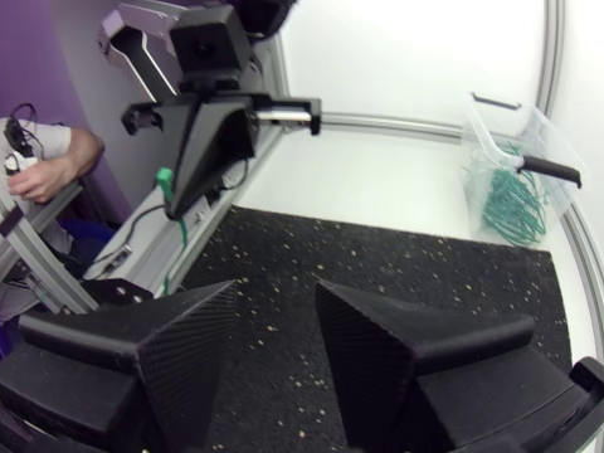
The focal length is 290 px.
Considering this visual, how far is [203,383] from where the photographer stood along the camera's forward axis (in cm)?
6.9

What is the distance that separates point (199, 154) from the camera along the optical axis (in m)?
0.157

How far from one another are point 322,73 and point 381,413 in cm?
75.3

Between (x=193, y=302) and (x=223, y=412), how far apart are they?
274mm

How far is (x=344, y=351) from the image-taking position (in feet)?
0.228

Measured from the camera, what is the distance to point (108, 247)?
0.471 meters

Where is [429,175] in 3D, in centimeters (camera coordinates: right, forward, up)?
(26.8, 55.0, 10.3)

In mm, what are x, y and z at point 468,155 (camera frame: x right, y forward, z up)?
(323, 472, 131)

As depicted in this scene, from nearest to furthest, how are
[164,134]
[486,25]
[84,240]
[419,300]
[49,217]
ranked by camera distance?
1. [164,134]
2. [419,300]
3. [486,25]
4. [49,217]
5. [84,240]

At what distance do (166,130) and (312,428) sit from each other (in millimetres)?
302

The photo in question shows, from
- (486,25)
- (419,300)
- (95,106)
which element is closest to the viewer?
(419,300)

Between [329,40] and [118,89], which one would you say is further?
[118,89]

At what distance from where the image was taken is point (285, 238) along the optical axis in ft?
1.460

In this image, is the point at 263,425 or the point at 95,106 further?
the point at 95,106

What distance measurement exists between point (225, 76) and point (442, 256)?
36.8cm

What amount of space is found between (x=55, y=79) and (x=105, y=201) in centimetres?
83.4

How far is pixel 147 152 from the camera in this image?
149.6cm

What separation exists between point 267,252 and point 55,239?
0.642 m

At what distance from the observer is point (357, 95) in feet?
2.226

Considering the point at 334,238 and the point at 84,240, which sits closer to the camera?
the point at 334,238

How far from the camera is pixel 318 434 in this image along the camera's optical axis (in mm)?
238

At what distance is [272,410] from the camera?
0.261 m

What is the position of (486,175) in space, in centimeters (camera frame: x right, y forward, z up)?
(27.0, 34.9, 7.0)
